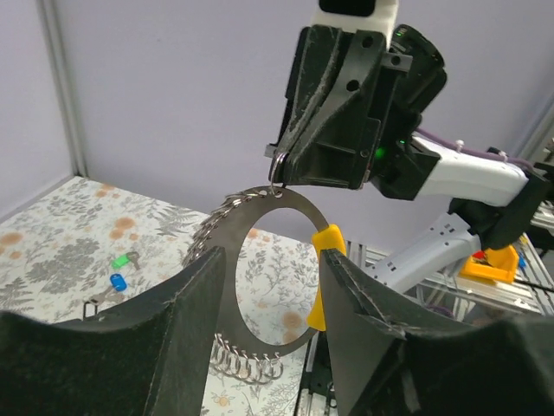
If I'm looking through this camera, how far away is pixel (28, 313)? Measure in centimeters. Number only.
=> 57.2
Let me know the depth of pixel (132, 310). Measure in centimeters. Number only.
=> 7.6
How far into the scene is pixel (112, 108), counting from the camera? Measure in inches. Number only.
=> 32.6
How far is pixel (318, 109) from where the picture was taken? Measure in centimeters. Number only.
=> 19.2
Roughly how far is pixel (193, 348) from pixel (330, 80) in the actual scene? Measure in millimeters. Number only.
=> 176
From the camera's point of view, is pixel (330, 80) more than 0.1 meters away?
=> yes
